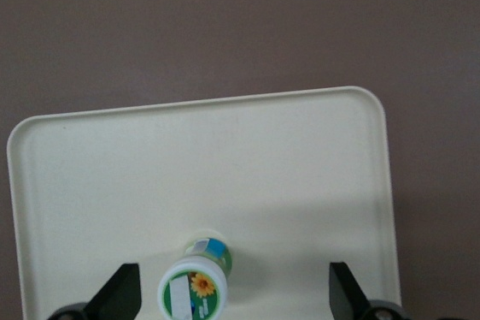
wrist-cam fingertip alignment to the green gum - Left: 40 millimetres / down: 72 millimetres.
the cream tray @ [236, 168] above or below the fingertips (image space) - Above.
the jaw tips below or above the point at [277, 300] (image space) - Above.
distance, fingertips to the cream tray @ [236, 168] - 189 millimetres.
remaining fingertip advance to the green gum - 96 millimetres.
